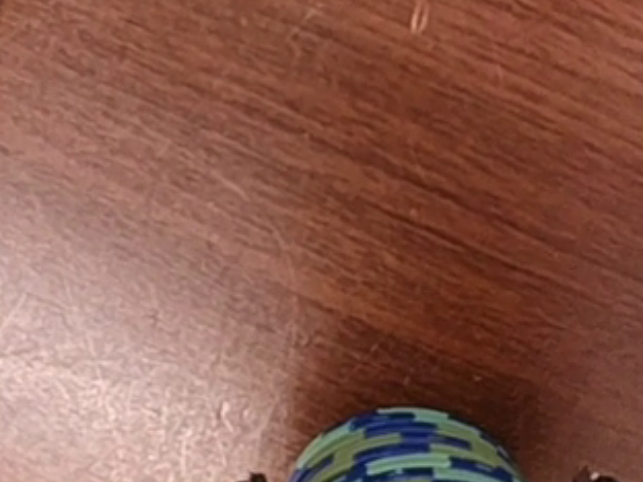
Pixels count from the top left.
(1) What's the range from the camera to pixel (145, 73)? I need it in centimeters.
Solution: 10.4
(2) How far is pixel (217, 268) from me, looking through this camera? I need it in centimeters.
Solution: 10.9
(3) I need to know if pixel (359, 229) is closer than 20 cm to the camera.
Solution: yes
